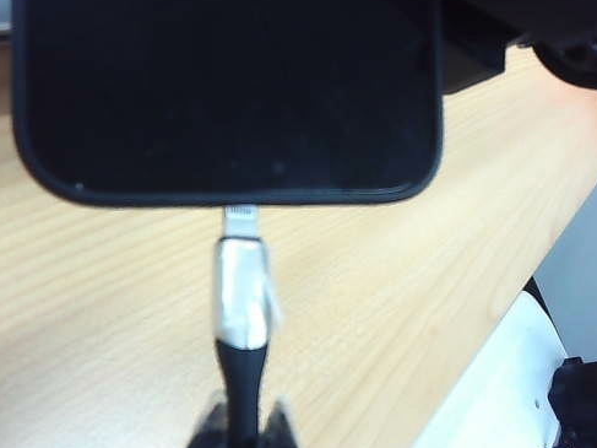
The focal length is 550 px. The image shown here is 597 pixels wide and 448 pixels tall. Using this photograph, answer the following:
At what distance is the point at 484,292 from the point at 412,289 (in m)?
0.082

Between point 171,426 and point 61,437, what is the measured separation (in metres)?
0.034

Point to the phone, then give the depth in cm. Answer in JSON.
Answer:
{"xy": [231, 50], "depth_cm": 8.9}

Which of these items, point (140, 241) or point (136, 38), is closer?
point (136, 38)

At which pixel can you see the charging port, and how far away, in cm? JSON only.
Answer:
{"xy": [239, 201], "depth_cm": 9.0}

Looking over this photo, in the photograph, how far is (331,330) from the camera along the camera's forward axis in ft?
0.788

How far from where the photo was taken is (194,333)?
0.625ft

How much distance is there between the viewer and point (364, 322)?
25.8 centimetres

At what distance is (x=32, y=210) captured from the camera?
0.533ft

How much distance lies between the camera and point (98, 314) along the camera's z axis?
16.8 centimetres

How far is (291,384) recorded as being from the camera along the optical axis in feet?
0.707

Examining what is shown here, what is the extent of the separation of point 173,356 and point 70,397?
0.114 feet

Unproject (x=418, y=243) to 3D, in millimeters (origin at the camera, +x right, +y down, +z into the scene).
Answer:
(67, 11, 312)

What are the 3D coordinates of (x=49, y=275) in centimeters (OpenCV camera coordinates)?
(-7.1, 1.5, 16.1)

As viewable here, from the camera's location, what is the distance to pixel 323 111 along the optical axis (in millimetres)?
96

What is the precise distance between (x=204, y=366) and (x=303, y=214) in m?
0.085

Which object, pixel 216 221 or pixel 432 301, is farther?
pixel 432 301

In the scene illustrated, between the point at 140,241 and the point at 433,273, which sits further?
the point at 433,273

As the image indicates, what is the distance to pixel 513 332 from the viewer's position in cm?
35.4

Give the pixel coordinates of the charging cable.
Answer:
(243,327)
